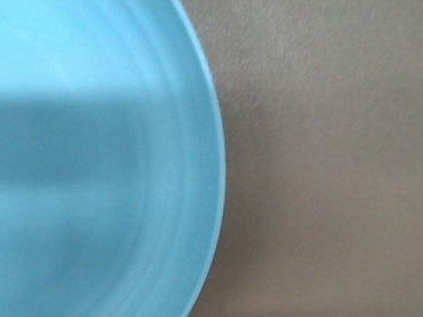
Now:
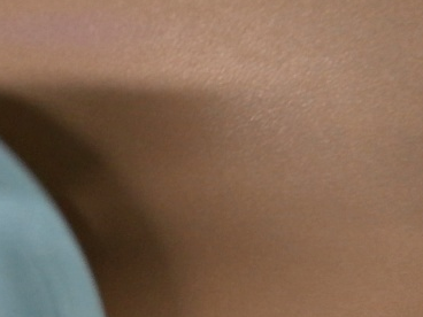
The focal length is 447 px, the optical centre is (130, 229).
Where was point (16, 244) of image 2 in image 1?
[53, 121]
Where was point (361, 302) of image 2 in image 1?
[388, 140]
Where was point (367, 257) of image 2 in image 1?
[390, 92]
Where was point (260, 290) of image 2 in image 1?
[289, 139]
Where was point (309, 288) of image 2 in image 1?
[337, 132]
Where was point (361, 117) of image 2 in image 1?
out of view
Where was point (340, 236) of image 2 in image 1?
[362, 73]
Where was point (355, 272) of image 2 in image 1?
[380, 109]
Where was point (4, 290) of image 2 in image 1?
[45, 171]
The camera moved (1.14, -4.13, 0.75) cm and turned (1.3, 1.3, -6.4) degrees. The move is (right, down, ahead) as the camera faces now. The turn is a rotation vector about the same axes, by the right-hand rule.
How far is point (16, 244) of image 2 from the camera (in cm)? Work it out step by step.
Same point in image 1: (53, 121)
Lens distortion: small
With the camera's turn undone = (53, 121) rotated by (-1.3, -1.3, 6.4) degrees = (55, 123)
Shift in y = 123 − 244 = -121 px
Pixels from centre = 123 − 229 = -106 px
Depth = (focal length × move down − pixels from centre × move ahead) / shift = (447 × (-4.13) − (-106) × 0.75) / (-121) = (-1846.11 − (-79.5)) / (-121) = -1766.61 / (-121) = 14.6 cm
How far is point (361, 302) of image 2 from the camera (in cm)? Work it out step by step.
Same point in image 1: (388, 140)
Lens distortion: small
With the camera's turn undone = (388, 140) rotated by (-1.3, -1.3, 6.4) degrees = (381, 180)
Shift in y = 180 − 302 = -122 px
Pixels from centre = 180 − 229 = -49 px
Depth = (focal length × move down − pixels from centre × move ahead) / shift = (447 × (-4.13) − (-49) × 0.75) / (-122) = (-1846.11 − (-36.75)) / (-122) = -1809.36 / (-122) = 14.8 cm
